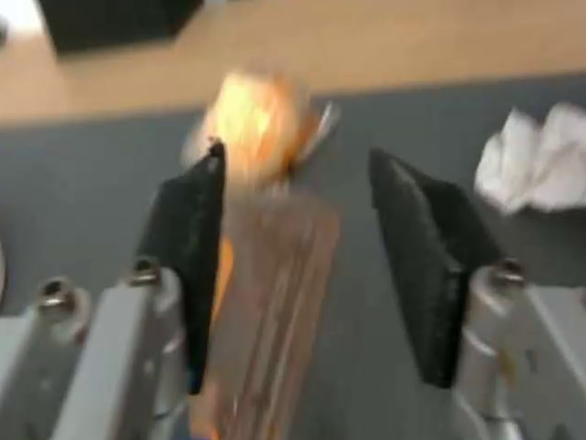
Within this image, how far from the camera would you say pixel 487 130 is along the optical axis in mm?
313

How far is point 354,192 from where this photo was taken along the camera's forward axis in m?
0.299

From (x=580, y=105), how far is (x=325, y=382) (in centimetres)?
23.7

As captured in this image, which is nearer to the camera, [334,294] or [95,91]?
[334,294]

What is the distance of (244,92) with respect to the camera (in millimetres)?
300

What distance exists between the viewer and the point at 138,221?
32.8cm

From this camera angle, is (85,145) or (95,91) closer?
(85,145)

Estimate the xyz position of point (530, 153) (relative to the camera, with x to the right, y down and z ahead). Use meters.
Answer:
(0.138, -0.029, 0.264)

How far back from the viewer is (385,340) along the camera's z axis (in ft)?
0.740

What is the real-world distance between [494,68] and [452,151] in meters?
0.103

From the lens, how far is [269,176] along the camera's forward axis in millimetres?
301

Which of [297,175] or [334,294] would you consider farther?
[297,175]

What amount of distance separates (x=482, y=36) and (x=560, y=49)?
66 millimetres

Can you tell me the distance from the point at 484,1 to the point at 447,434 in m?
0.377

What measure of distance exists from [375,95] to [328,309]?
0.594 feet

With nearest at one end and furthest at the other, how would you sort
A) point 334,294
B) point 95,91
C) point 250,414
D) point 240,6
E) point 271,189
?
point 250,414, point 334,294, point 271,189, point 95,91, point 240,6

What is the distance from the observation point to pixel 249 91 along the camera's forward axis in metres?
0.300

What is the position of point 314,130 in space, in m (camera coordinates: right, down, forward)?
(0.015, -0.050, 0.321)

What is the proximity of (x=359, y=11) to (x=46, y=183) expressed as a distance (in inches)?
14.13

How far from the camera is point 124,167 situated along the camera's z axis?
380 millimetres

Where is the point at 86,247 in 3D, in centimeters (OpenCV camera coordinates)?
(-15.3, 1.5, 31.9)

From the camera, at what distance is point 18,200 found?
381 mm

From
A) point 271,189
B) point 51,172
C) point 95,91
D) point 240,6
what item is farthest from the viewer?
point 240,6
